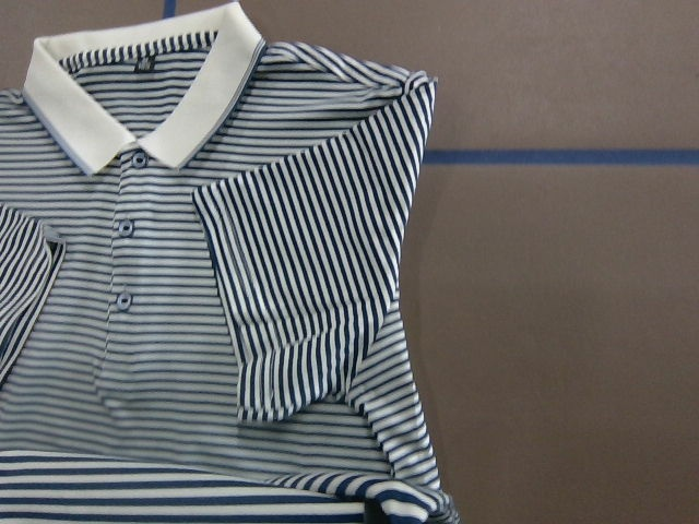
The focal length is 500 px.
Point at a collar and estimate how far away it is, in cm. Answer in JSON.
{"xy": [79, 122], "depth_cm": 37.3}
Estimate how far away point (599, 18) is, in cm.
32.7
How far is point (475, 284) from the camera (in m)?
0.31
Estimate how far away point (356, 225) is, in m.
0.32
